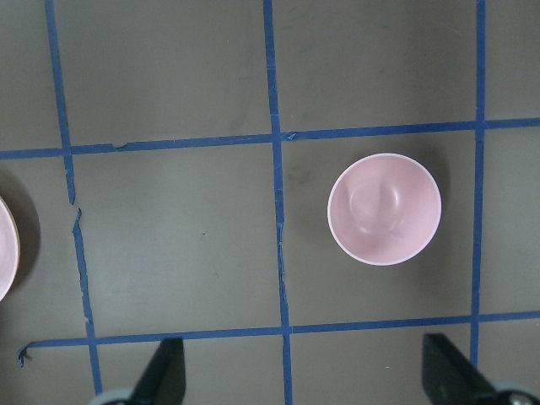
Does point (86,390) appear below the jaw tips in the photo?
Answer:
Yes.
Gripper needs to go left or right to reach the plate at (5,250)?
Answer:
Hmm, left.
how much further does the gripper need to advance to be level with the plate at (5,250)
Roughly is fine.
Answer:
Approx. 29cm.
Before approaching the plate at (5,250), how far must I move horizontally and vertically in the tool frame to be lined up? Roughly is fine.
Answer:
You'd move 33cm to the left and 3cm down.
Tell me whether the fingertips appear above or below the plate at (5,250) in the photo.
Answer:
In the photo, the fingertips are below the plate at (5,250).
